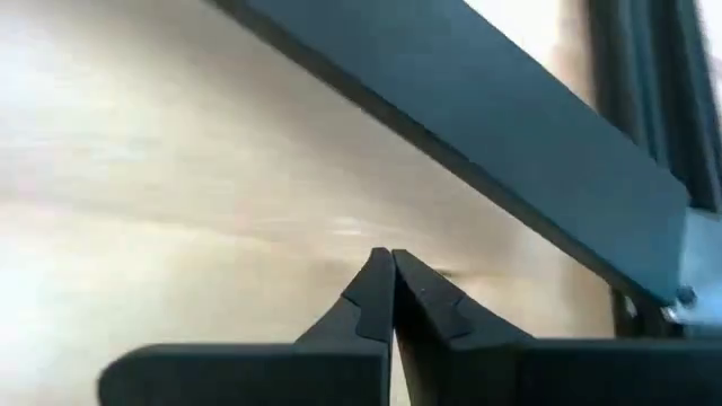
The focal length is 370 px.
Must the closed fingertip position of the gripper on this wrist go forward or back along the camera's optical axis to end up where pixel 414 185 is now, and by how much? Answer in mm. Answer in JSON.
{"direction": "forward", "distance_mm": 29}

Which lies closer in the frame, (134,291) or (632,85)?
(134,291)

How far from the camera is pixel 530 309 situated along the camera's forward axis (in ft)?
0.462

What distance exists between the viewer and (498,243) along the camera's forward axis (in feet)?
0.471

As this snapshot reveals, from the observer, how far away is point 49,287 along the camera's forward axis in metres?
0.095

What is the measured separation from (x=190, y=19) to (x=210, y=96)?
3.0cm

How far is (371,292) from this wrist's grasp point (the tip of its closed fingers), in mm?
35

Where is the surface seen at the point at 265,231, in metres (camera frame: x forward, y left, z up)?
(0.115, 0.029, -0.009)

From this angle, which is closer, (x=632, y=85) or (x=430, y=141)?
(x=430, y=141)

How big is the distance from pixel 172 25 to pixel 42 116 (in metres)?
0.049

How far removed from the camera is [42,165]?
10.1 cm

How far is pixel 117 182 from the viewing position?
0.106 metres

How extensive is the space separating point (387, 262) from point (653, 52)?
0.194 metres

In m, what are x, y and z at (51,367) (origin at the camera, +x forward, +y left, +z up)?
(0.091, 0.077, -0.041)

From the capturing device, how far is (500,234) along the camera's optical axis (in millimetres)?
145

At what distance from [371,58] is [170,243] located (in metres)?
0.077

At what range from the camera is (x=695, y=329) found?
0.134m

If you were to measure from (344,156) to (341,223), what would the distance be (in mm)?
25

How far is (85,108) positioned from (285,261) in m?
0.075

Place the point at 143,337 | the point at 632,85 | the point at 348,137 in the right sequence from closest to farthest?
1. the point at 143,337
2. the point at 348,137
3. the point at 632,85

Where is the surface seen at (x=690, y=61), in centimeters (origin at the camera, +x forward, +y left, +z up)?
(18.5, -16.9, 7.3)

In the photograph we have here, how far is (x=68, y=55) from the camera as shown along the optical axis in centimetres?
11.0

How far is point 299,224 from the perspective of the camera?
119 mm

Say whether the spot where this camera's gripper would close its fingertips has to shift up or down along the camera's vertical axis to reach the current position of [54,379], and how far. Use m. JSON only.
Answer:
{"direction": "down", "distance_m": 0.025}

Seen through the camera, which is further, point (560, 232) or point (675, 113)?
point (675, 113)

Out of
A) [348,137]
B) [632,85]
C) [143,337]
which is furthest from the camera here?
[632,85]

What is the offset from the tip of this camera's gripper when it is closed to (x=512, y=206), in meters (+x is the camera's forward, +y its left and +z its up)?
(0.002, -0.036, 0.018)
